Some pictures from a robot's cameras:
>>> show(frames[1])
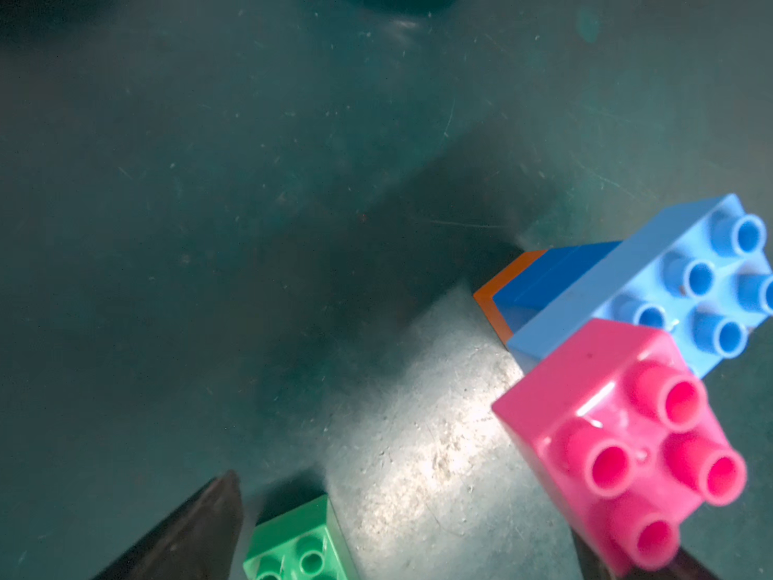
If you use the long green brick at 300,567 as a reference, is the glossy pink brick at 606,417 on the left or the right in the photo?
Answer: right
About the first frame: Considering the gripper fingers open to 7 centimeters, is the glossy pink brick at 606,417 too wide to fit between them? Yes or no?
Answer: No
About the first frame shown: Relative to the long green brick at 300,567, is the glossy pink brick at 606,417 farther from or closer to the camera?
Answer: closer
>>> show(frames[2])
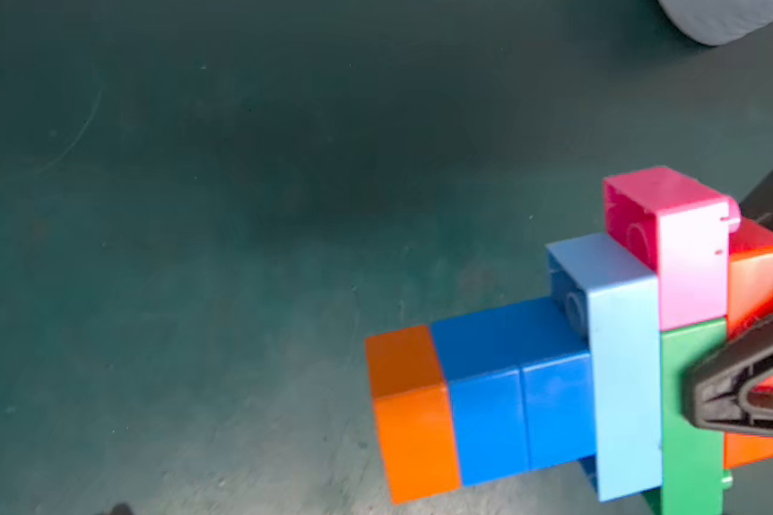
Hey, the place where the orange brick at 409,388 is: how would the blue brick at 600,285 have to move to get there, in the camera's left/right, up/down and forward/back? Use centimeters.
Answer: left by 5.2, down by 2.5, back by 0.5
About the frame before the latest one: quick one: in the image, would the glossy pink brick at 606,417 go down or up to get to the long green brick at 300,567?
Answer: down
